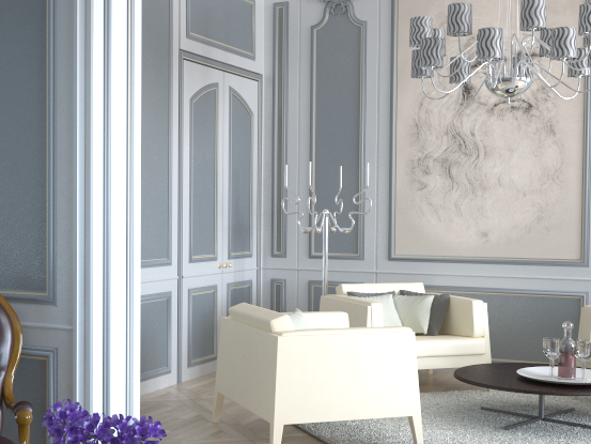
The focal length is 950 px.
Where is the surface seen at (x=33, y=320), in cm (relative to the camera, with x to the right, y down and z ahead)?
(-93, 35, 331)

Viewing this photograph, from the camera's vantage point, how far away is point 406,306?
594 cm

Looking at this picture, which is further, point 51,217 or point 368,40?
point 368,40

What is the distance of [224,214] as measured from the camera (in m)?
6.42

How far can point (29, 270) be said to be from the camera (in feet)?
10.9

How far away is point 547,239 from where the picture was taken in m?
6.20

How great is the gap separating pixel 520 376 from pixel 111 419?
3159 mm

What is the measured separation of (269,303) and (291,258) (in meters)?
0.37

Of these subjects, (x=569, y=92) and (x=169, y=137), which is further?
(x=569, y=92)

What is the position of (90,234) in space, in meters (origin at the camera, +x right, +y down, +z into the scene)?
(-0.71, 0.04, 3.23)

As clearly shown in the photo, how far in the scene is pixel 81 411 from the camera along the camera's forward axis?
2265 millimetres

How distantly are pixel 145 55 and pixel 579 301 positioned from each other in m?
3.10

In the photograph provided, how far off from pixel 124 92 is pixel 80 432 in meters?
1.55

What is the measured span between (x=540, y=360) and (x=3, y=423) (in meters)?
3.88

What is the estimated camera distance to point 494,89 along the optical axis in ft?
16.0

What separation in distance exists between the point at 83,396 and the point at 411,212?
3689 millimetres

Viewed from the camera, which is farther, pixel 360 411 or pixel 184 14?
pixel 184 14

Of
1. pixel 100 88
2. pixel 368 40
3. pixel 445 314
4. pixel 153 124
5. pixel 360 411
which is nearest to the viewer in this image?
pixel 100 88

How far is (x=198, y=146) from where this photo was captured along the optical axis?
606 centimetres

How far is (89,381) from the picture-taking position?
3.24 m

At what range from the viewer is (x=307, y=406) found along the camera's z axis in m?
4.08

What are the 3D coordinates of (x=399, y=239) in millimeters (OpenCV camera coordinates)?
(705, 119, 6574)

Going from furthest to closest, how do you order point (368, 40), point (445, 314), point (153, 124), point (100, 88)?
point (368, 40) → point (445, 314) → point (153, 124) → point (100, 88)
